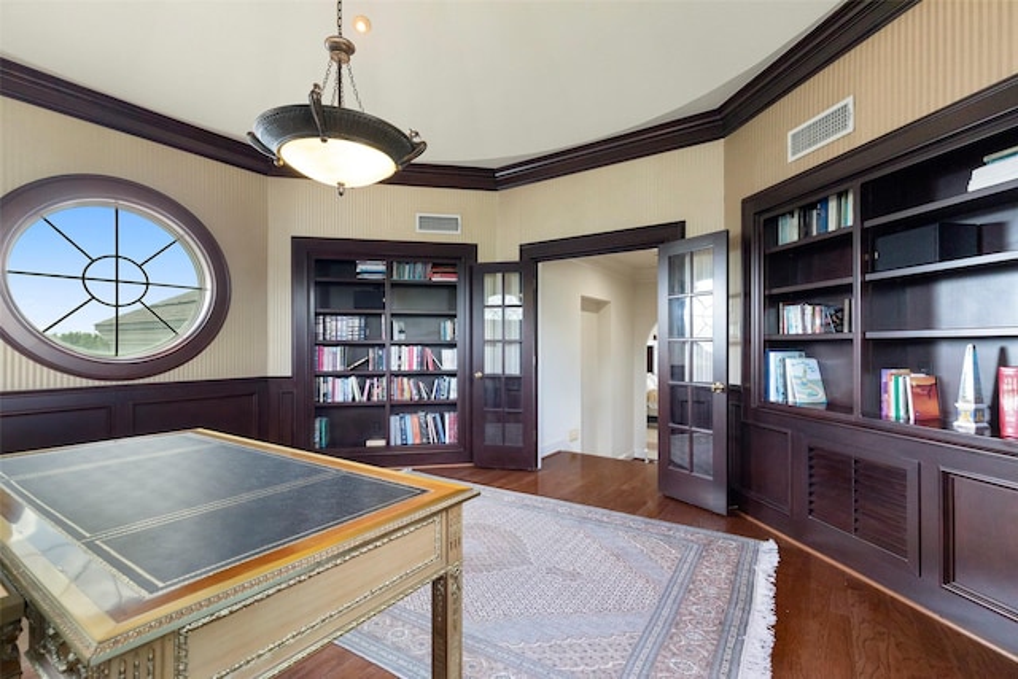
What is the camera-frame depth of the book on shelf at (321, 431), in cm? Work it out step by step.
Edge pixels: (321, 416), (321, 449)
True span parallel to the image plane ≈ 32.2 cm
Span in the image = 449 - 416 = 33 px
Focal length ≈ 450 px
Distance = focal length × true span / span in the image = 450 × 32.2 / 33 = 439.1 cm
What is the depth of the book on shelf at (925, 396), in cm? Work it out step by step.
Edge pixels: (922, 373), (926, 425)
True span parallel to the image plane ≈ 25.5 cm
Span in the image = √((926 - 922)² + (425 - 373)²) = 52 px
Distance = focal length × true span / span in the image = 450 × 25.5 / 52 = 220.7 cm
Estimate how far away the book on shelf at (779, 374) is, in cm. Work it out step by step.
Edge pixels: (784, 349), (784, 403)
True span parallel to the image plane ≈ 34.9 cm
Span in the image = 403 - 349 = 54 px
Distance = focal length × true span / span in the image = 450 × 34.9 / 54 = 290.8 cm
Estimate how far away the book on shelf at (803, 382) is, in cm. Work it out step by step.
Edge pixels: (805, 356), (805, 407)
True span parallel to the image plane ≈ 31.4 cm
Span in the image = 407 - 356 = 51 px
Distance = focal length × true span / span in the image = 450 × 31.4 / 51 = 277.1 cm
